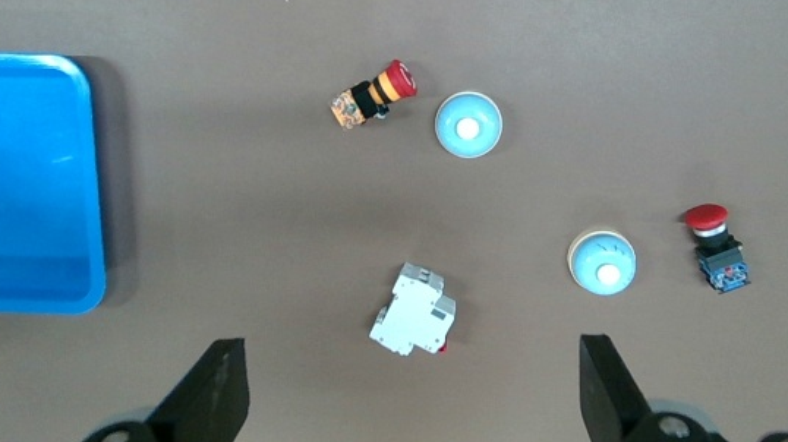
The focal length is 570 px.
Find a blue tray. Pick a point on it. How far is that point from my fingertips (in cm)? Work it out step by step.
Where the fingertips would meet: at (412, 347), depth: about 16.4 cm
Blue tray: at (41, 252), depth: about 59.5 cm
Ahead = object depth - fingertip depth = 59.5 - 16.4 = 43.1 cm
Right of the fingertips: about -42.2 cm
Down from the fingertips: about 5.8 cm
Straight-line distance = sqrt(ahead^2 + right^2 + down^2) = sqrt(43.1^2 + (-42.2)^2 + 5.8^2) = 60.6 cm
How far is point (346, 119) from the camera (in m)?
0.53
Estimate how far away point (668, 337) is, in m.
0.57
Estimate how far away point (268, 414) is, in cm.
61.1
